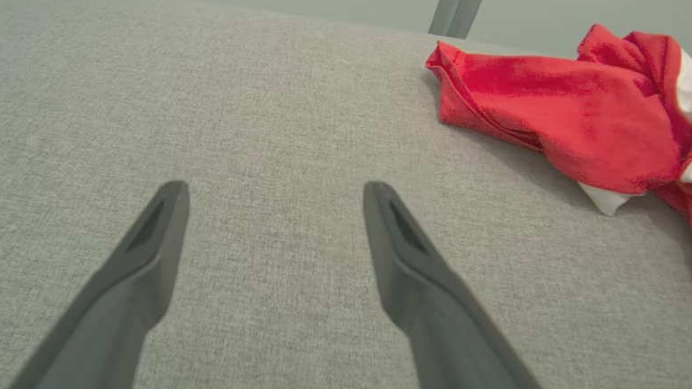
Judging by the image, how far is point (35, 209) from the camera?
17.4 cm

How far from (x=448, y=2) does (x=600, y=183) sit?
21.46 inches

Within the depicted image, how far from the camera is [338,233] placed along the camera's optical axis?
0.205 meters

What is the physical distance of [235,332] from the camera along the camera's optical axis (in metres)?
0.163

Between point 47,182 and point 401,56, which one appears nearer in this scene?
point 47,182

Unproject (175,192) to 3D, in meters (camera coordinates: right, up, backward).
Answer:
(-0.040, 0.000, -0.099)

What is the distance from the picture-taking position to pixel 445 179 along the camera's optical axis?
248 mm

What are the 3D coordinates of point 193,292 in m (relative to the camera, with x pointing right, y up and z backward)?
(-0.059, -0.039, -0.168)

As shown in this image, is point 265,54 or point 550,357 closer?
point 550,357

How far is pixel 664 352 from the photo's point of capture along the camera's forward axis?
20.3cm

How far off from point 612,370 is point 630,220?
96 mm

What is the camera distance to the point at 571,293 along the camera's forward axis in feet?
0.699

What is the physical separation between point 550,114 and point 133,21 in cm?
29.4

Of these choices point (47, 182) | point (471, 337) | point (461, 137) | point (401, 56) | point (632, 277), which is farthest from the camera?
point (401, 56)

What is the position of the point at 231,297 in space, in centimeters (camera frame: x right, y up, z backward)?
(-4.5, -4.1, -17.1)

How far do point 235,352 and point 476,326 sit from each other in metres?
0.106

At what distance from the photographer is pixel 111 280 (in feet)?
0.244

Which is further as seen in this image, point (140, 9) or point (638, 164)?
point (140, 9)

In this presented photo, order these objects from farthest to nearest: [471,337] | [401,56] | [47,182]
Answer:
[401,56] > [47,182] > [471,337]

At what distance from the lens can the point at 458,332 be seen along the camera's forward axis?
0.078 metres

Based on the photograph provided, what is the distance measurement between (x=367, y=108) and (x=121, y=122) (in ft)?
0.490

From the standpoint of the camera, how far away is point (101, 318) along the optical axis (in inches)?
2.68

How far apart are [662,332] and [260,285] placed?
0.171 meters
